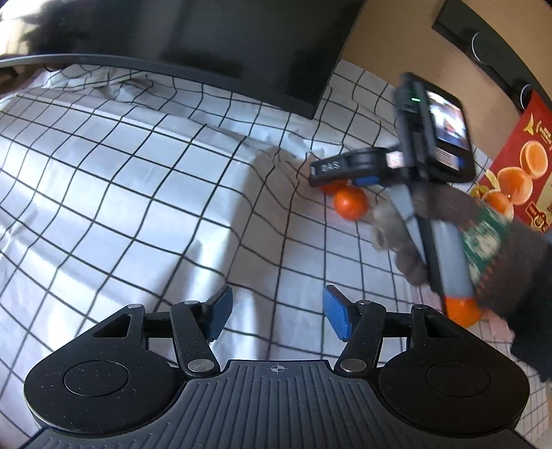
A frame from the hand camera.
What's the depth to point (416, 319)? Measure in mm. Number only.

80

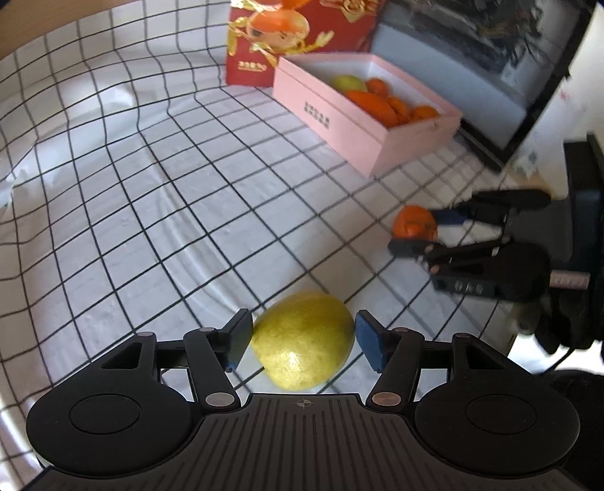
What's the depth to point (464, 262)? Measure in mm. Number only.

168

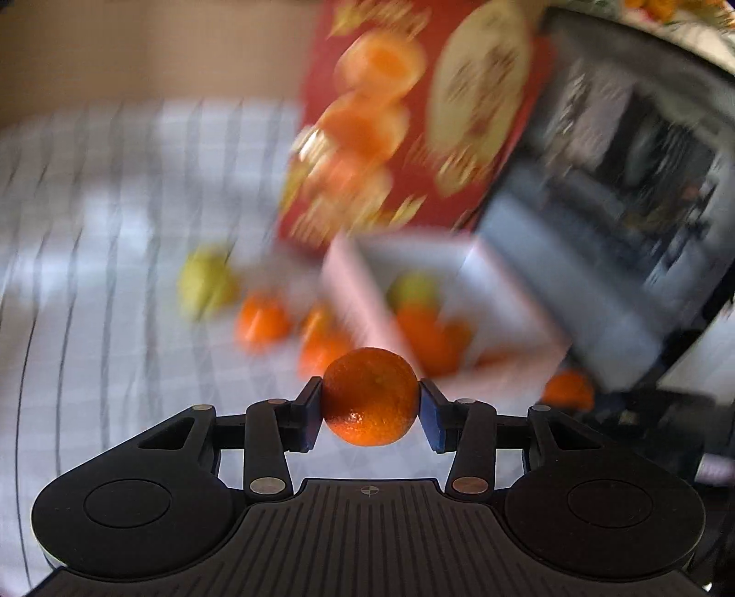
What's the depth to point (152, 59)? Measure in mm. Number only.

233

